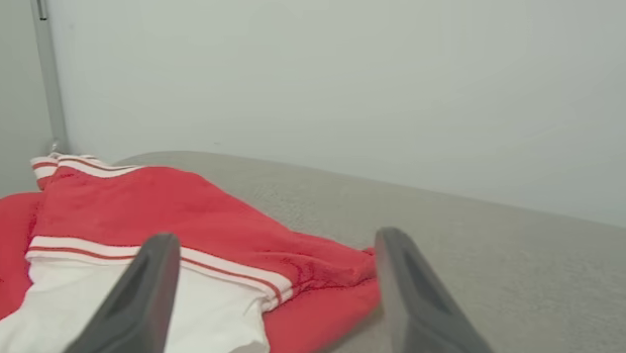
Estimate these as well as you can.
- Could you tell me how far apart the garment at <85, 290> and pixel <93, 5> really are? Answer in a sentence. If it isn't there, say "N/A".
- The direct distance between the garment at <85, 290> and pixel <93, 5> works out to 0.604 m.
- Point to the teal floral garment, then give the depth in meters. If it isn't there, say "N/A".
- N/A
